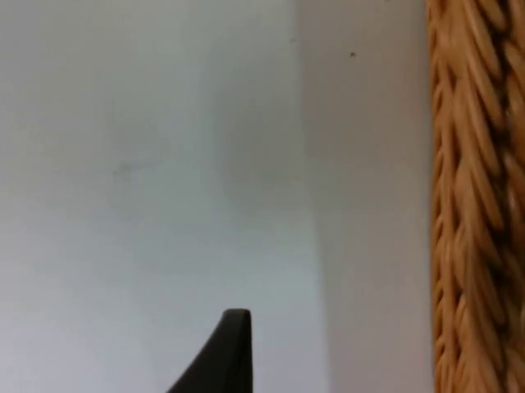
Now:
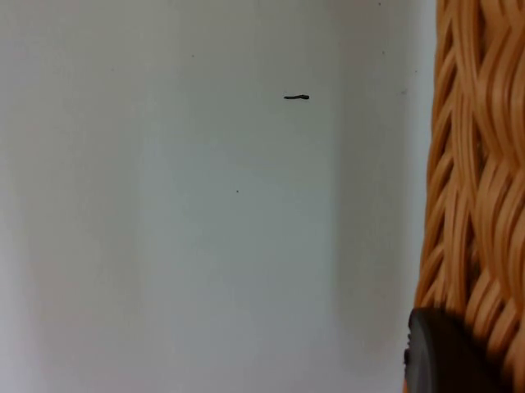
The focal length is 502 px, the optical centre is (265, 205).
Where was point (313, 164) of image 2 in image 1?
out of view
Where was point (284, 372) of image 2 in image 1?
out of view
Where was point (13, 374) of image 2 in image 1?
out of view
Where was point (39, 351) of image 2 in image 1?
out of view
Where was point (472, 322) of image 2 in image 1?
moved
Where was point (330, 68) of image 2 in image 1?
out of view
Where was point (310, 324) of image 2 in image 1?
out of view
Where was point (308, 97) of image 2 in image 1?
out of view
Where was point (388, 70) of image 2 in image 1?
out of view
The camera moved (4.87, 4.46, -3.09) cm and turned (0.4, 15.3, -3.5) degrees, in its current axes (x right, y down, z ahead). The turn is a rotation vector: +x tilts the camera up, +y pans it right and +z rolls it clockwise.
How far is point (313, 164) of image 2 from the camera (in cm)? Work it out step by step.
Same point in image 1: out of view, so can't triangulate
Estimated depth ≈ 27.3 cm
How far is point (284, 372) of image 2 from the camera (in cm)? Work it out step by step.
Same point in image 1: out of view, so can't triangulate
Estimated depth ≈ 29.9 cm
